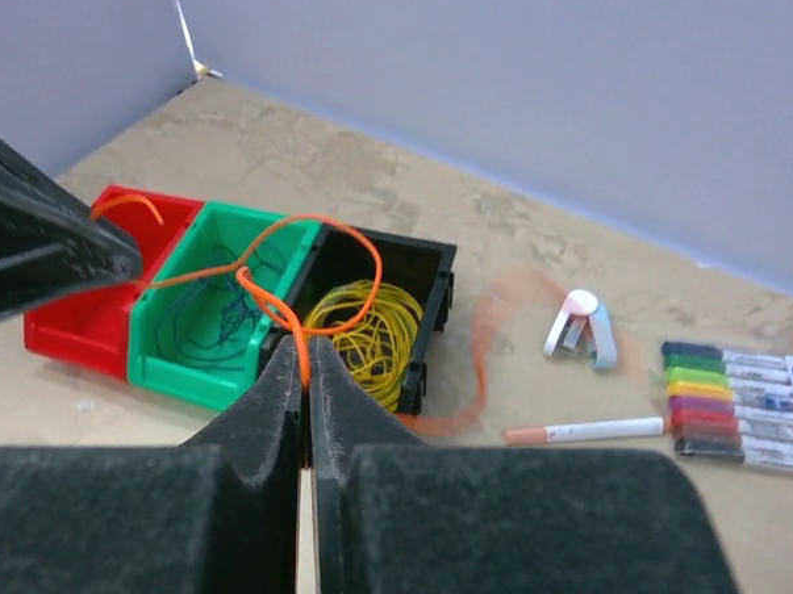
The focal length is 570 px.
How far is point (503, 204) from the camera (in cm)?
60.8
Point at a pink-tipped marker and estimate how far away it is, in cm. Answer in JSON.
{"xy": [651, 426], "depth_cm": 42.7}
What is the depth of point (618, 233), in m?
0.561
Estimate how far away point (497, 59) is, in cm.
54.7
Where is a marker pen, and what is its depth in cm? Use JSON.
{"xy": [709, 351], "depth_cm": 45.4}
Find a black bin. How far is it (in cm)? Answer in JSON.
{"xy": [414, 258], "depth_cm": 49.2}
